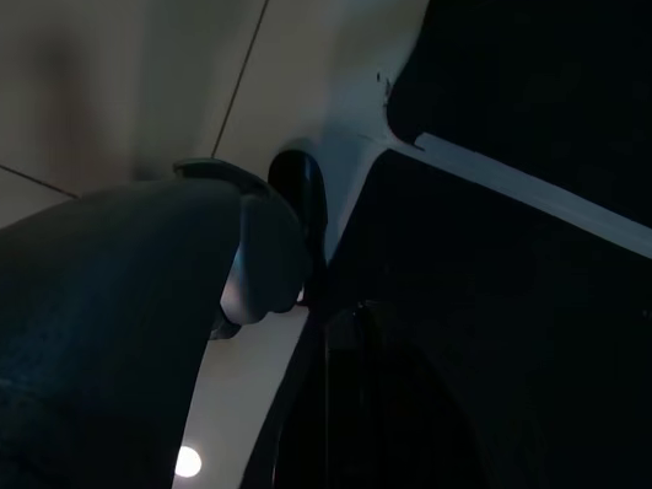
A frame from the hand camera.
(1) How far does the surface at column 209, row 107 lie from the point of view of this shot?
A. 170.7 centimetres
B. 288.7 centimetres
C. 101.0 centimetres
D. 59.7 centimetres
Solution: D.
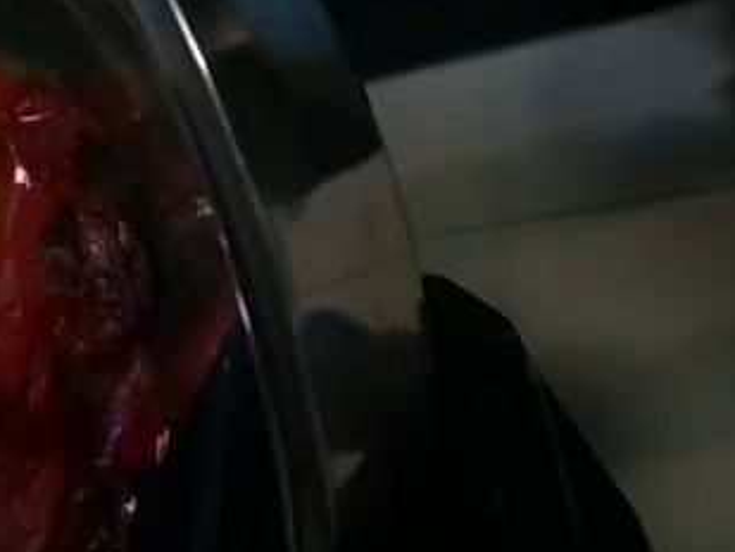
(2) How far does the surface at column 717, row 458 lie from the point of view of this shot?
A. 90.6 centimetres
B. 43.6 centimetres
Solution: A.
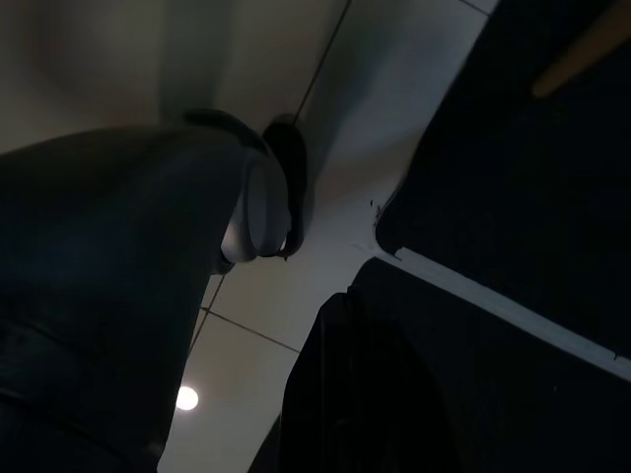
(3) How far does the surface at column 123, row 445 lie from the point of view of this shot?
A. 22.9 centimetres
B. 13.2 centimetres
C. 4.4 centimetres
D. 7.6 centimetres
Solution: D.
